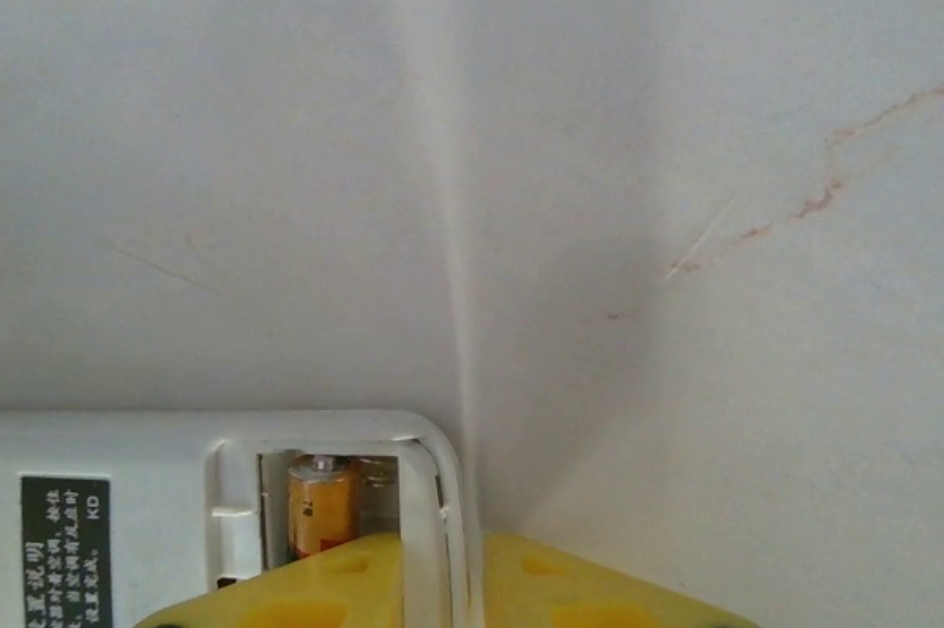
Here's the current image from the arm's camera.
What is the two-direction offset between the gripper axis and the battery located at 321,480? Answer in cm. Answer in a sentence. Answer: The alignment correction needed for the battery located at 321,480 in the tool frame is 1.8 cm to the left and 1.5 cm up.
